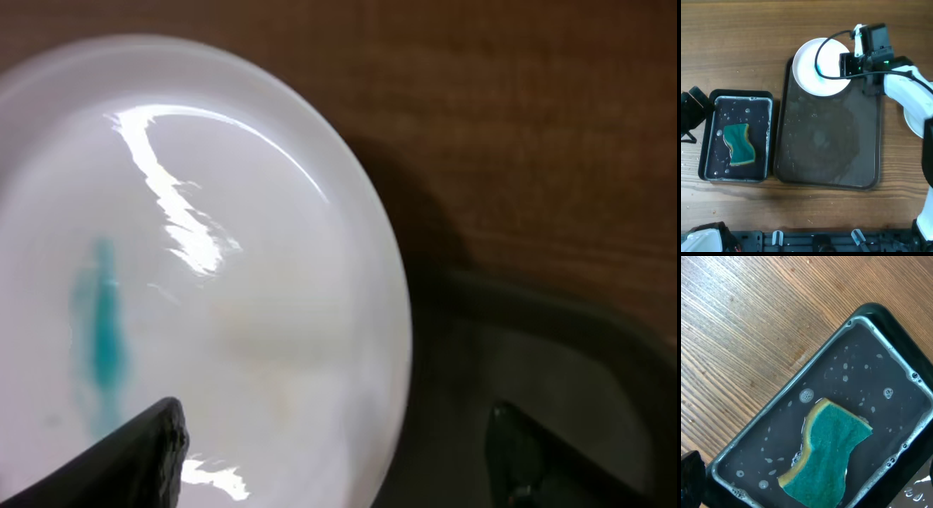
> how far left-right is the sponge at pixel column 831, row 448 relative to the hand
(Unit: centimetres)
Right by 1.6 cm
> How far in front of the end effector tip, along its axis, is the sponge at pixel column 831, row 448, in centimetres?
Around 12.4 cm
